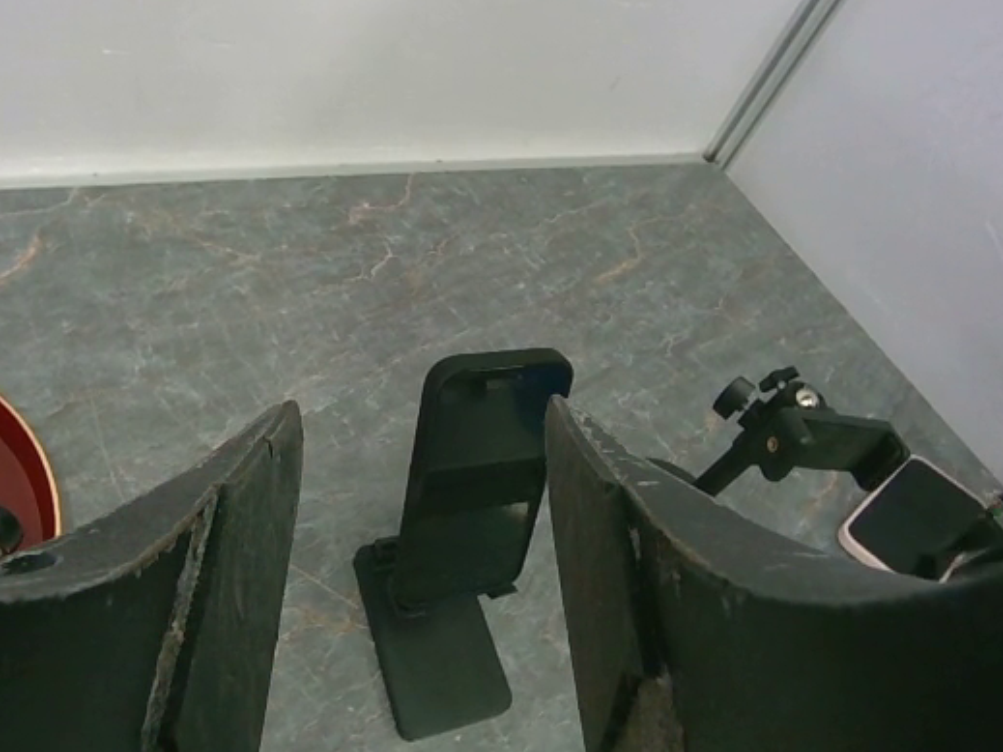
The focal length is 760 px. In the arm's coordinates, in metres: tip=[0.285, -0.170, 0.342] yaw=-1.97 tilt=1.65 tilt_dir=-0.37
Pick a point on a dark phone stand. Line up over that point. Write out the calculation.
Dark phone stand: at (445, 679)
Spot straight below the gripper: below the picture
Gap right in the picture ≈ 0.095 m
Gap up in the picture ≈ 0.067 m
Picture right, in the arm's axes = (cos(yaw), sin(yaw)) = (cos(-1.97), sin(-1.97)) = (-0.389, -0.921)
Picture up, in the arm's axes = (-sin(yaw), cos(yaw)) = (0.921, -0.389)
Move = gap right × picture right + gap up × picture up = 0.095 × (-0.389, -0.921) + 0.067 × (0.921, -0.389) = (0.025, -0.114) m
Goal = tip + move = (0.285, -0.170) + (0.025, -0.114) = (0.310, -0.284) m
Length of the move = √(0.025² + (-0.114)²) = 0.117 m
Lined up before the move (within 0.02 m)? 0.117 ≥ 0.02, so no
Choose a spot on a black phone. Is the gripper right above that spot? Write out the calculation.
Black phone: at (474, 491)
Spot straight below the gripper: below the picture
Gap right in the picture ≈ 0.075 m
Gap up in the picture ≈ 0.113 m
Picture right, in the arm's axes = (cos(yaw), sin(yaw)) = (cos(-1.97), sin(-1.97)) = (-0.389, -0.921)
Picture up, in the arm's axes = (-sin(yaw), cos(yaw)) = (0.921, -0.389)
Move = gap right × picture right + gap up × picture up = 0.075 × (-0.389, -0.921) + 0.113 × (0.921, -0.389) = (0.075, -0.113) m
Goal = tip + move = (0.285, -0.170) + (0.075, -0.113) = (0.360, -0.283) m
Length of the move = √(0.075² + (-0.113)²) = 0.136 m
Lined up (within 0.02 m)? 0.136 ≥ 0.02, so no
